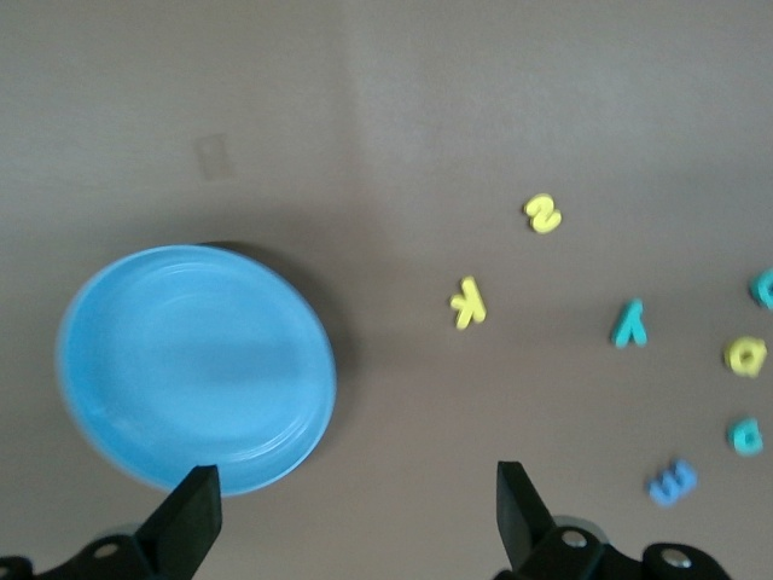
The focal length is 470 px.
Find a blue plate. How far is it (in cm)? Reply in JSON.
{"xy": [195, 357], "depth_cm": 35.6}
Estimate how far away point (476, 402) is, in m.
0.372
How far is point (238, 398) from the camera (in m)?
0.365
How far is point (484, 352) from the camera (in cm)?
36.0
